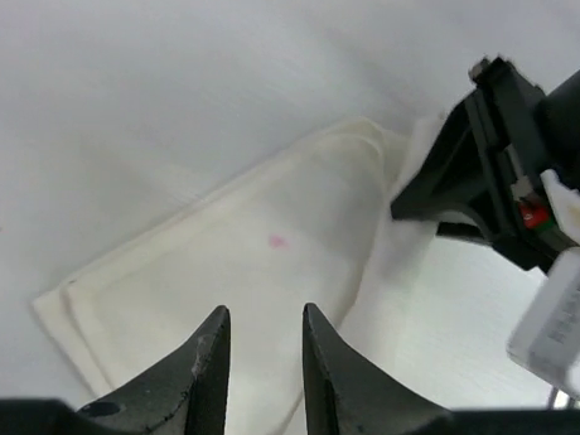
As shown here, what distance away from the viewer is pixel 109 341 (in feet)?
0.80

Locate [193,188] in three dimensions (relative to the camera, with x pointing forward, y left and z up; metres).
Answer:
(0.272, 0.053, 0.016)

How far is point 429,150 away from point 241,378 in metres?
0.16

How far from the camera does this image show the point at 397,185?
31.3 centimetres

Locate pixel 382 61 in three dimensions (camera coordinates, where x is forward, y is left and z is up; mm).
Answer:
(330, -60, 101)

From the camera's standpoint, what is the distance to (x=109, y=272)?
0.815ft

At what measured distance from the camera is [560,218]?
161 millimetres

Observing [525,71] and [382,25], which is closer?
[382,25]

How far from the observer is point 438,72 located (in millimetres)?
345

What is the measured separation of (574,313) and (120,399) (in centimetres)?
12.5

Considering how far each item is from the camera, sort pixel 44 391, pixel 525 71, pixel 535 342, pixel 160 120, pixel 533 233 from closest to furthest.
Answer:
pixel 535 342
pixel 533 233
pixel 44 391
pixel 160 120
pixel 525 71

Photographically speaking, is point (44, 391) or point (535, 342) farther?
point (44, 391)

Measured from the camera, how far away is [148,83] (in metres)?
0.27

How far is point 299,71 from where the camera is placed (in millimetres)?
308

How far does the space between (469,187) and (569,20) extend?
25.5 cm

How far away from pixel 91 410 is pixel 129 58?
0.784 ft

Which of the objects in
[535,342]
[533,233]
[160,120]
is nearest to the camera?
[535,342]

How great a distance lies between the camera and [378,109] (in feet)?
1.06

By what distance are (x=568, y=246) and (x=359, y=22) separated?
0.21m

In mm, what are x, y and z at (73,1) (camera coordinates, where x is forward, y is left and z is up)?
(267, 116, 116)

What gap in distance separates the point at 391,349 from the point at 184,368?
226mm

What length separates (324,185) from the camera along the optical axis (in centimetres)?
30.1

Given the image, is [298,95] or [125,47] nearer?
[125,47]
